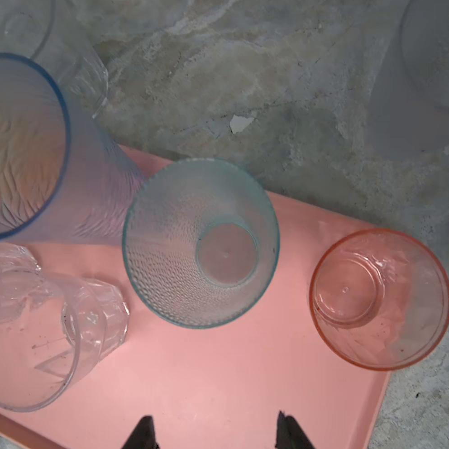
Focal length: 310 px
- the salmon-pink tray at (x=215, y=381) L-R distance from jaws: 0.2 inches to the right
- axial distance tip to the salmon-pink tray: 5.0 inches
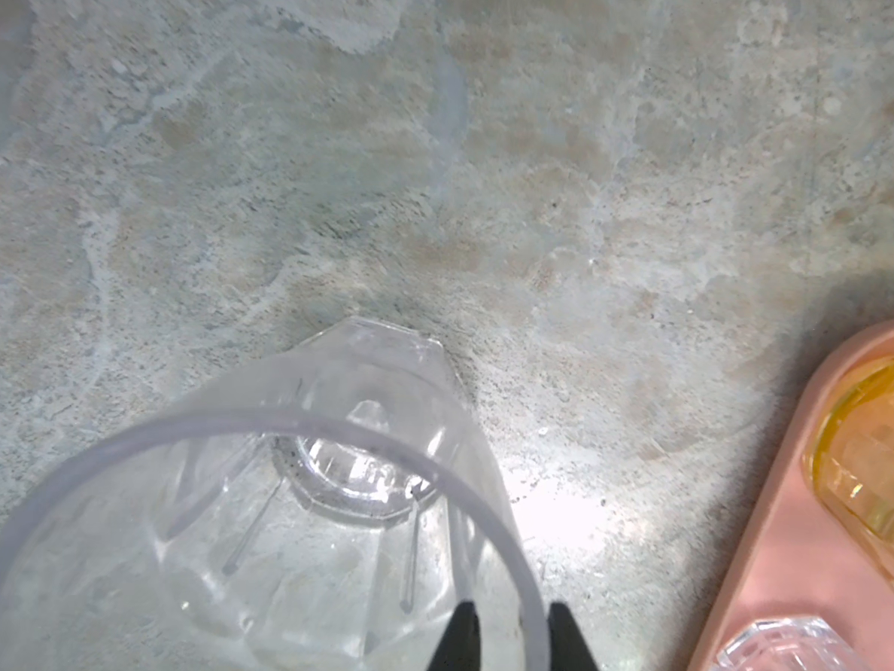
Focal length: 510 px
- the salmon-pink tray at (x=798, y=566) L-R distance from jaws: 4.2 inches to the right
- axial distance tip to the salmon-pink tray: 2.7 inches
